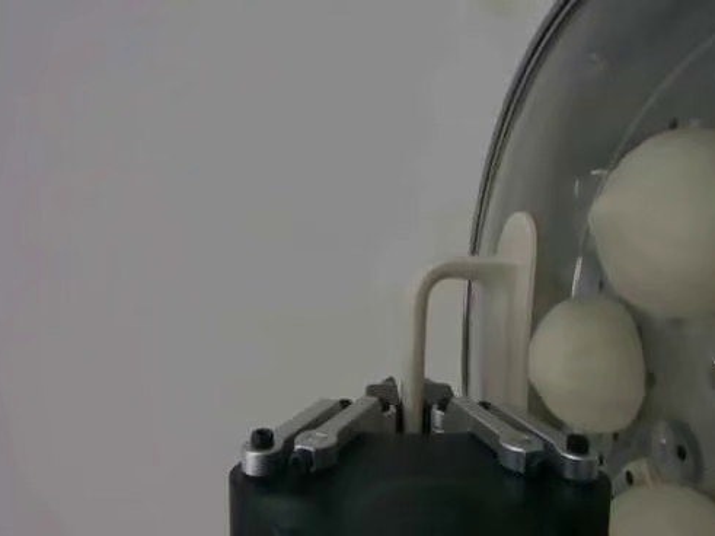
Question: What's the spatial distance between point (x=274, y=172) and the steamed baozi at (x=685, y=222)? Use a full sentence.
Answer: The Euclidean distance from point (x=274, y=172) to the steamed baozi at (x=685, y=222) measures 39.2 cm.

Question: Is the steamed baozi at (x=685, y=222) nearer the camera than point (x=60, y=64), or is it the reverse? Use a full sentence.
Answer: Weighing the steamed baozi at (x=685, y=222) against point (x=60, y=64) for camera distance, the nearer is the steamed baozi at (x=685, y=222).

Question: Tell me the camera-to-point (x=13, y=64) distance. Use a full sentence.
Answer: The depth of point (x=13, y=64) is 48.2 cm.

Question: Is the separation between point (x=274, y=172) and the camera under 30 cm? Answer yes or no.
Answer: no

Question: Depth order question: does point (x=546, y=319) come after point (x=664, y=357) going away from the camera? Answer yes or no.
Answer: yes

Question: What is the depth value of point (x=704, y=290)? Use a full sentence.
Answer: The camera is separated from point (x=704, y=290) by 17.4 cm.

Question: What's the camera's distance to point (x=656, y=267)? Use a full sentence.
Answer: The distance between the lens and point (x=656, y=267) is 18.2 cm.

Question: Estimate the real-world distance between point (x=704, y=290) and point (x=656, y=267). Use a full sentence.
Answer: The straight-line distance between point (x=704, y=290) and point (x=656, y=267) is 1.9 cm.

